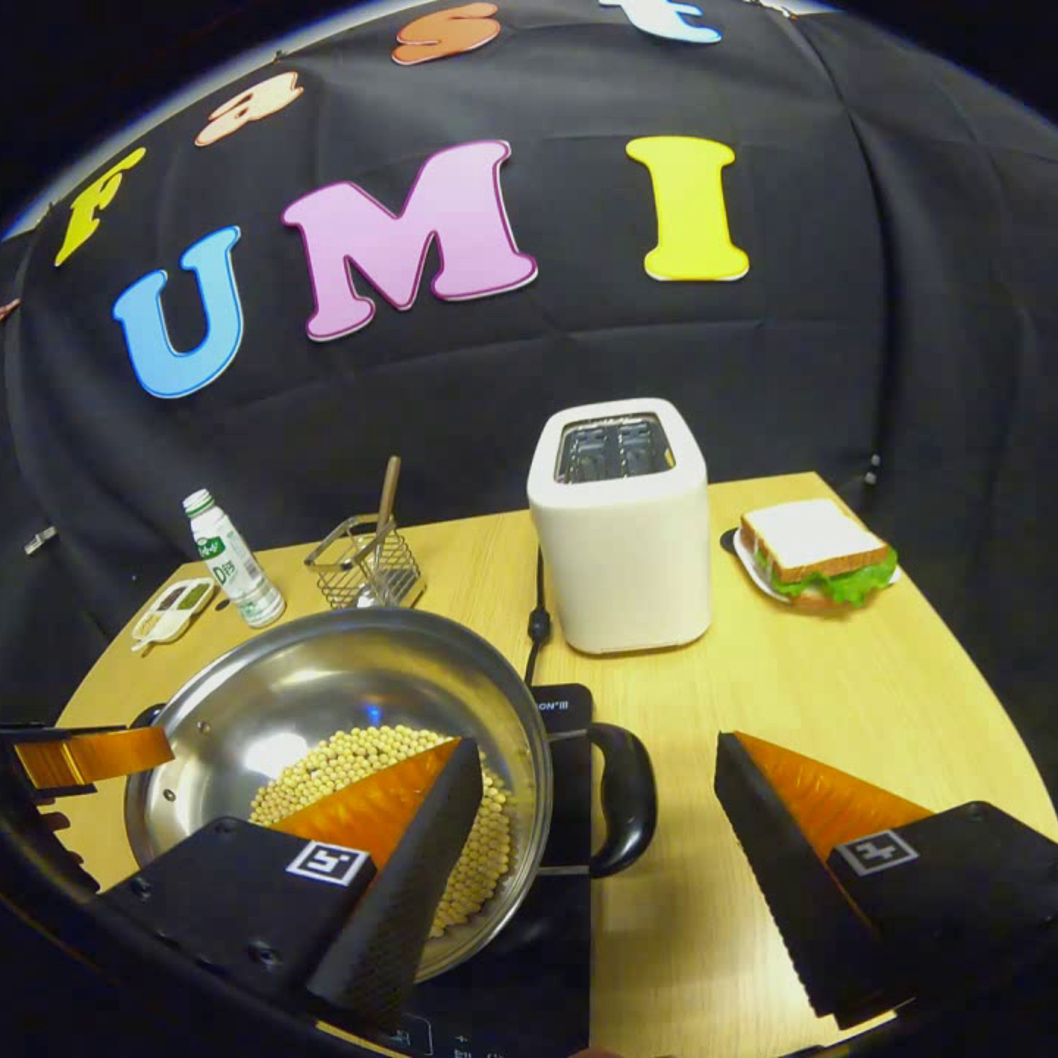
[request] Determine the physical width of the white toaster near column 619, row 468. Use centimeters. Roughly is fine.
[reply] Roughly 11 centimeters
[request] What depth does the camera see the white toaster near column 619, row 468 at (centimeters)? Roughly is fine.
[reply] Roughly 31 centimeters
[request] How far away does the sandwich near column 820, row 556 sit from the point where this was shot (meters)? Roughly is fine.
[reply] Roughly 0.34 meters
